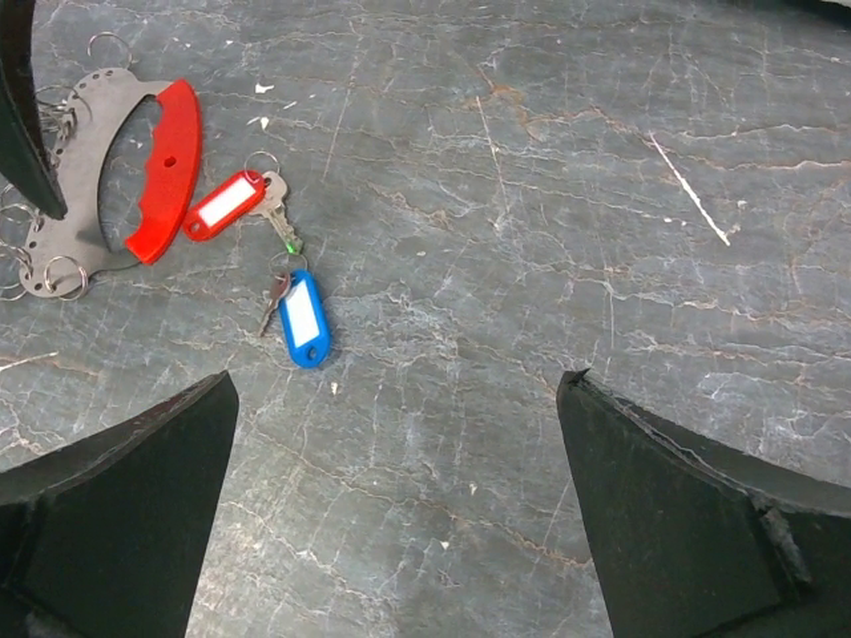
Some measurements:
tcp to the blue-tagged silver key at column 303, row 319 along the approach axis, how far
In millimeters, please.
That'd be 82 millimeters.
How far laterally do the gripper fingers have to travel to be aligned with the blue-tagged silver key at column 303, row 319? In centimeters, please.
From here, 4.2 centimeters to the left.
